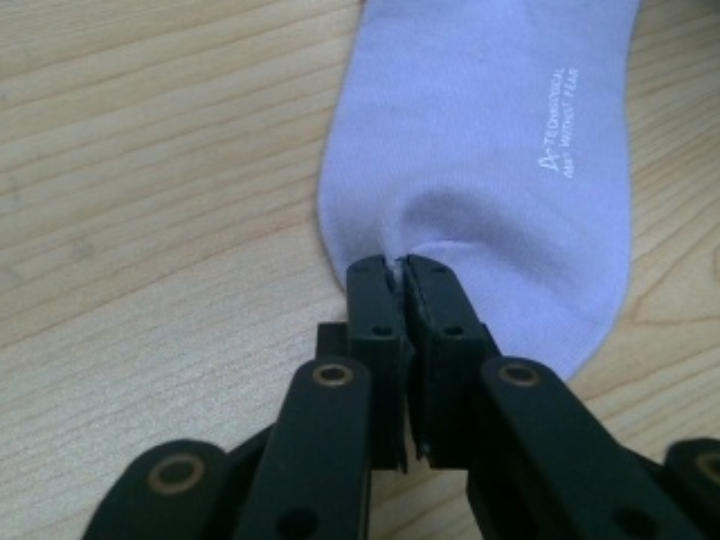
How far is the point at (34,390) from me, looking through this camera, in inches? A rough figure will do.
4 in
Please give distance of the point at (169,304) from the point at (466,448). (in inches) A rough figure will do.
3 in
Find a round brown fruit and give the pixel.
round brown fruit not visible
